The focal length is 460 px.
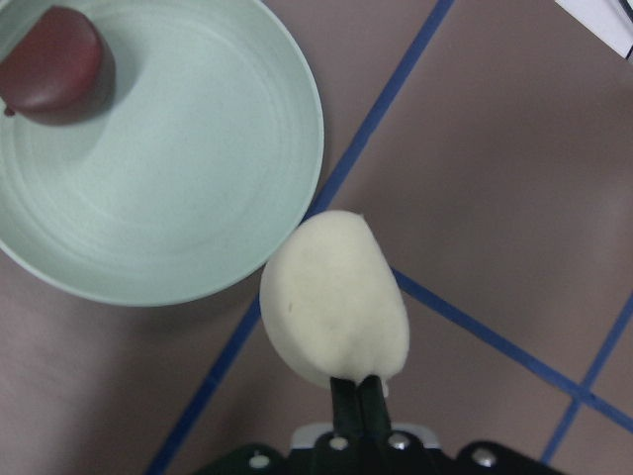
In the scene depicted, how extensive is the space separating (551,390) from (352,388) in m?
0.255

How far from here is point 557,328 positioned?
1.101 ft

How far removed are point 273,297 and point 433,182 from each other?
0.608 ft

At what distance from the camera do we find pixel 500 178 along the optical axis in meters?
0.326

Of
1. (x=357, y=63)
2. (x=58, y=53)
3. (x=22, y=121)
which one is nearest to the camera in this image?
(x=58, y=53)

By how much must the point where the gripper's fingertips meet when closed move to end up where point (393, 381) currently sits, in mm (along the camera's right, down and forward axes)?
(37, 39, 149)

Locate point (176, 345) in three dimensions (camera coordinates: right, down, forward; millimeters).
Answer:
(-88, 67, 280)

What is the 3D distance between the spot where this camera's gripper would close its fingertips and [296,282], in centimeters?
4.7

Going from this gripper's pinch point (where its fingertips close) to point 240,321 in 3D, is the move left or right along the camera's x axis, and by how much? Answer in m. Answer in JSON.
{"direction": "left", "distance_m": 0.062}

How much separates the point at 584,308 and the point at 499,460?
0.284m

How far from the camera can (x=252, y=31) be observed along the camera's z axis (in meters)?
0.275

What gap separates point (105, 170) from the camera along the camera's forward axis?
0.882ft

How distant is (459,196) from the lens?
1.048ft

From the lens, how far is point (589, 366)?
341 mm

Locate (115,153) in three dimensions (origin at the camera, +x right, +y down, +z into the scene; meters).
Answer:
(-0.121, -0.049, 0.270)

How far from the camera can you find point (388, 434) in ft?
0.379

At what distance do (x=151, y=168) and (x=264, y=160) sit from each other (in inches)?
2.66

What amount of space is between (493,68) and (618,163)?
124 mm

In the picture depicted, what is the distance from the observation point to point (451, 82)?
1.045 feet

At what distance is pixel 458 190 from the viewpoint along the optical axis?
0.319m

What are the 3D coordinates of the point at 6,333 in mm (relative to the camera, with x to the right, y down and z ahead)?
(-180, 56, 261)

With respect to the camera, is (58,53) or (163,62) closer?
(58,53)

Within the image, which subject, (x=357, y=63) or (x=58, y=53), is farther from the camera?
(x=357, y=63)

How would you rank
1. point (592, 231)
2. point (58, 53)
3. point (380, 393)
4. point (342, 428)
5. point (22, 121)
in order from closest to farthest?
point (342, 428), point (380, 393), point (58, 53), point (22, 121), point (592, 231)

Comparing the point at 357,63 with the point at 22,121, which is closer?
the point at 22,121

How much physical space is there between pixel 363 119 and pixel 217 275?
14.0cm

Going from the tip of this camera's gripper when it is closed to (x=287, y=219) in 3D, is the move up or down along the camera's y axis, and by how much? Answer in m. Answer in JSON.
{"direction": "up", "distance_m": 0.069}
